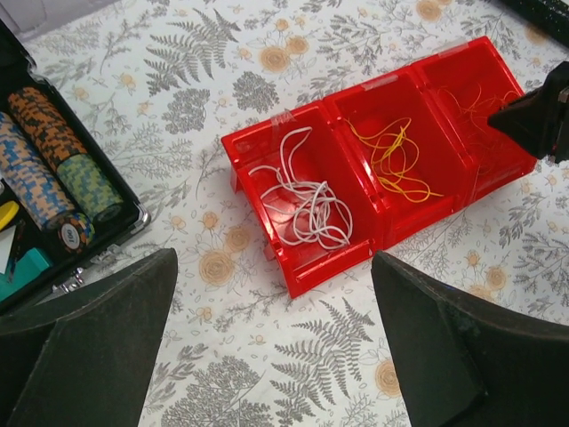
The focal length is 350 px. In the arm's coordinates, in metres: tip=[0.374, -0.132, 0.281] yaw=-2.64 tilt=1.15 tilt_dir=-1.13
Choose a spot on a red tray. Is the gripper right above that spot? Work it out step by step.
Red tray: at (425, 92)
Spot straight below the gripper: (243, 293)
Offset right in the picture ≈ 0.196 m
Offset up in the picture ≈ 0.223 m
Picture right, in the arm's axes = (cos(yaw), sin(yaw)) = (cos(-2.64), sin(-2.64)) = (-0.877, -0.481)
Picture up, in the arm's axes = (-sin(yaw), cos(yaw)) = (0.481, -0.877)
Move = offset right × picture right + offset up × picture up = 0.196 × (-0.877, -0.481) + 0.223 × (0.481, -0.877) = (-0.065, -0.290) m
New position = tip + move = (0.374, -0.132) + (-0.065, -0.290) = (0.309, -0.422) m
Length of the move = √((-0.065)² + (-0.290)²) = 0.297 m
Lined up (within 0.02 m)? 0.297 ≥ 0.02, so no
